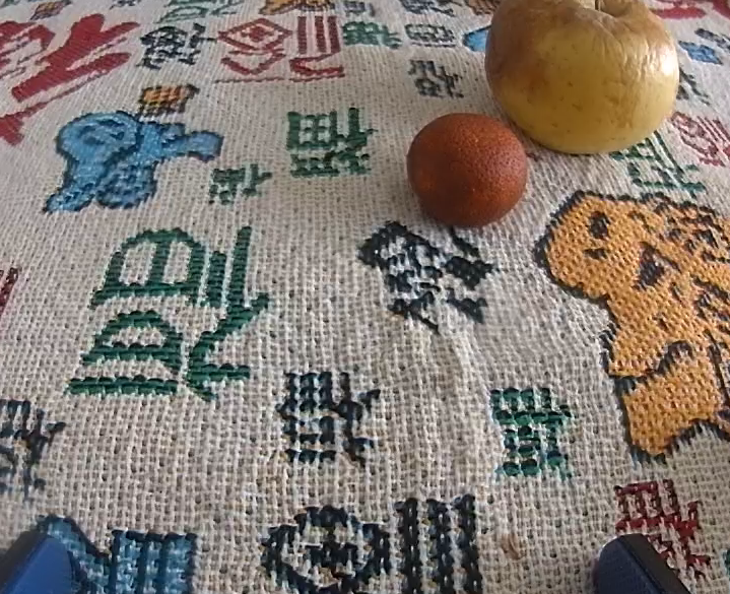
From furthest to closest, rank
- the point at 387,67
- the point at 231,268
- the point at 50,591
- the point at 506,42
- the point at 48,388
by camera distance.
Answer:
the point at 387,67 > the point at 506,42 > the point at 231,268 > the point at 48,388 > the point at 50,591

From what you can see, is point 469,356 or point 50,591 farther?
point 469,356

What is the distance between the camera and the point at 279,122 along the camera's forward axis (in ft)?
0.673

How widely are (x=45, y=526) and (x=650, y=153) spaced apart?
21.7 centimetres

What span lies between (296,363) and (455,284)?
0.150 ft

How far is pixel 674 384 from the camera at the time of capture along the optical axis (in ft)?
0.452

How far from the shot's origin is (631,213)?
180 mm

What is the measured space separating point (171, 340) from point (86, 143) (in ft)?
0.319

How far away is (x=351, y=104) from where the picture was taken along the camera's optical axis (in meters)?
0.210

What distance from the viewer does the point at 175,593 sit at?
0.102 meters

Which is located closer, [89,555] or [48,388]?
[89,555]

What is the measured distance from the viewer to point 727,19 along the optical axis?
0.330m

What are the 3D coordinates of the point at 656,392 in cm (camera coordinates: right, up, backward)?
(6.9, -2.1, -13.6)

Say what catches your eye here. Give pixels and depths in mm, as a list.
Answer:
- patterned tablecloth (237, 320): 146 mm
- small orange-red fruit (468, 169): 156 mm
- big yellow apple-like fruit (581, 61): 165 mm

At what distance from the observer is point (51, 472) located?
0.116 metres

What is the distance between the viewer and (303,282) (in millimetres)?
154

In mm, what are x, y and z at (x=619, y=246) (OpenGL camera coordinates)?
(73, 16, -170)

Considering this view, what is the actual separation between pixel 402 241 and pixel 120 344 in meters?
0.076
